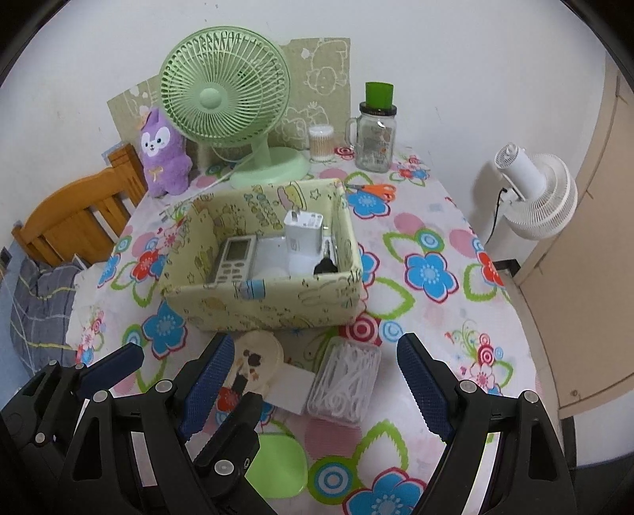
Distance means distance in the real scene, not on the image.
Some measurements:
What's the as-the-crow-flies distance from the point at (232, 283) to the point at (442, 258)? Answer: Close to 290 mm.
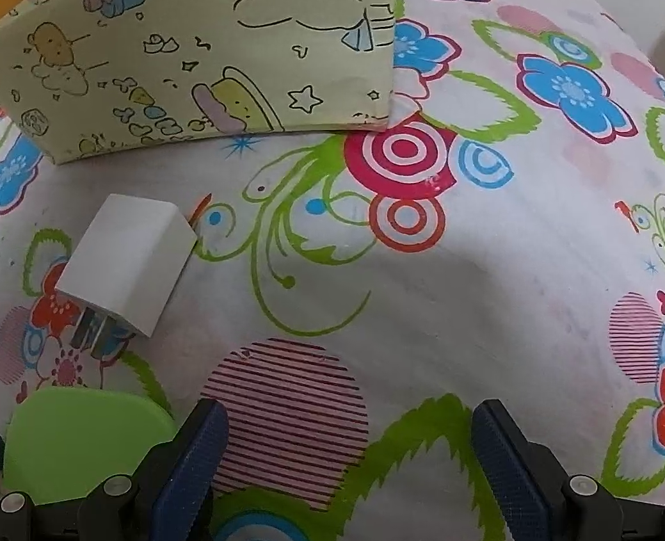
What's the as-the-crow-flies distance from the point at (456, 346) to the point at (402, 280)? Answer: Close to 30 mm.
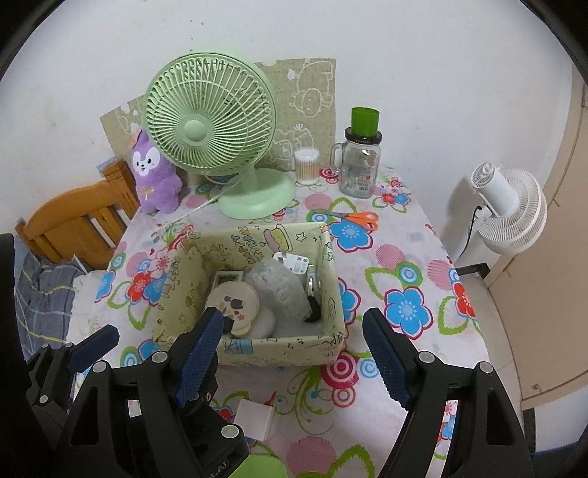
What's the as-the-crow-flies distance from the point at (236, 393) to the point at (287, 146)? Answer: Close to 517 mm.
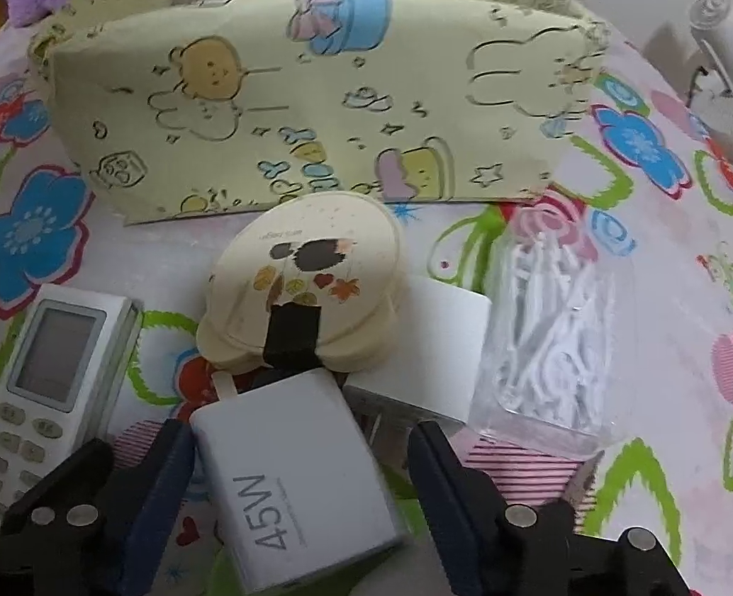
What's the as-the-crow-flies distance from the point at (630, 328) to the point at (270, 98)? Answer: Close to 175 mm.
